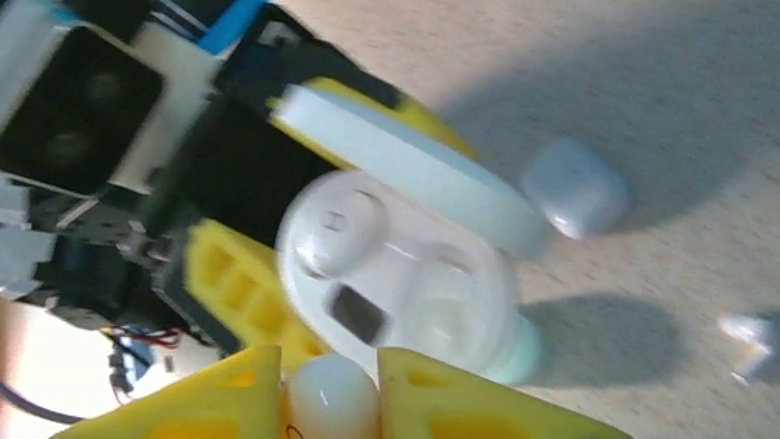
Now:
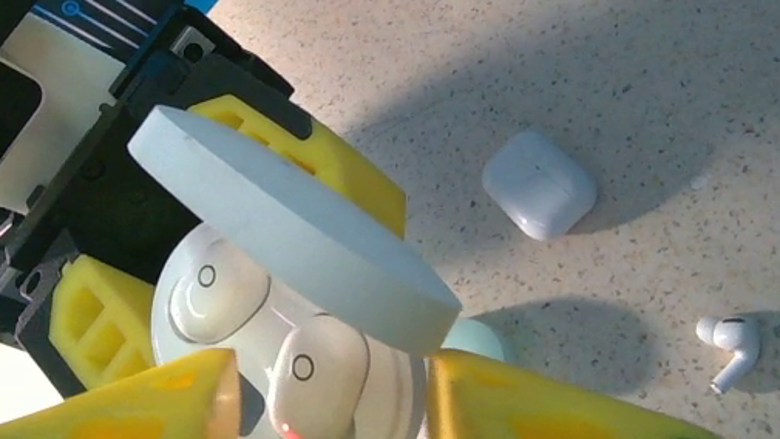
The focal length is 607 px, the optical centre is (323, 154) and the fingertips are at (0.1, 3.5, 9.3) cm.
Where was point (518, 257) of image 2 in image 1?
[554, 255]
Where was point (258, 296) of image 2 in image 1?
[379, 235]
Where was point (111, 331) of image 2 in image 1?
[242, 279]
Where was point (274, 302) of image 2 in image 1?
[387, 237]
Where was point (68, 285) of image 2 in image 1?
[197, 245]
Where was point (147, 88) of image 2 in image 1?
[253, 75]
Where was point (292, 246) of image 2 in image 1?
[438, 180]
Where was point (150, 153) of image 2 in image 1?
[303, 116]
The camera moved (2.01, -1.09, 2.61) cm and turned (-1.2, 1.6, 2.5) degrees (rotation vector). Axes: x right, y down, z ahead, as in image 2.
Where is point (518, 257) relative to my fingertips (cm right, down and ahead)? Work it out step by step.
Match in image 1: (554, 255)
Lens distortion: small
Corrected for the turn = (554, 255) rotated by (1.2, -1.6, -2.5) degrees = (538, 231)
Parallax in y = 231 − 257 = -26 px
Pixels from centre = 231 − 154 = 77 px
Depth = (focal length × move down − pixels from centre × move ahead) / parallax = (607 × (-1.09) − 77 × 2.61) / (-26) = (-661.63 − 200.97) / (-26) = -862.6 / (-26) = 33.2 cm
Right of the camera = (x − centre x) × depth / focal length = (518 − 323) × 33.2 / 607 = 10.7 cm
Down from the camera = (y − centre y) × depth / focal length = (257 − 154) × 33.2 / 607 = 5.6 cm
Offset = (right, down, depth) − fingertips = (10.7, 5.6, 33.2) − (0.1, 3.5, 9.3) = (10.6, 2.1, 23.9) cm
Is that point where the fingertips would close? no
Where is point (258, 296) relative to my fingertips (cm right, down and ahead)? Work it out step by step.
Match in image 1: (379, 235)
Lens distortion: small
Corrected for the turn = (379, 235) rotated by (1.2, -1.6, -2.5) degrees = (365, 220)
Parallax in x = 365 − 258 = 107 px
Pixels from centre = 365 − 323 = 42 px
Depth = (focal length × move right − pixels from centre × move ahead) / parallax = (607 × 2.01 − 42 × 2.61) / 107 = (1220.07 − 109.62) / 107 = 1110.45 / 107 = 10.4 cm
Right of the camera = (x − centre x) × depth / focal length = (258 − 323) × 10.4 / 607 = -1.1 cm
Down from the camera = (y − centre y) × depth / focal length = (296 − 154) × 10.4 / 607 = 2.4 cm
Offset = (right, down, depth) − fingertips = (-1.1, 2.4, 10.4) − (0.1, 3.5, 9.3) = (-1.2, -1.1, 1.1) cm
Is that point where the fingertips would close? maybe
